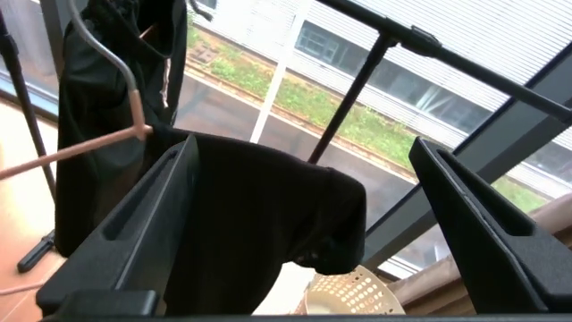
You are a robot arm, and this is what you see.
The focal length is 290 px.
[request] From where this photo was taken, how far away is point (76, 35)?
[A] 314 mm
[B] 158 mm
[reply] [A] 314 mm
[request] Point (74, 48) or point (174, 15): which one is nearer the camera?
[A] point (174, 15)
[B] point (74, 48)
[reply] [B] point (74, 48)
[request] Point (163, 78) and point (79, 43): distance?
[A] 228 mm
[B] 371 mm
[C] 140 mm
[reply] [C] 140 mm
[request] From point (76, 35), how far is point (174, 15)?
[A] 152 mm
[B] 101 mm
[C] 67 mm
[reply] [A] 152 mm
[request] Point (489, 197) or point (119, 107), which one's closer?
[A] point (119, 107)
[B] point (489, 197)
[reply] [B] point (489, 197)
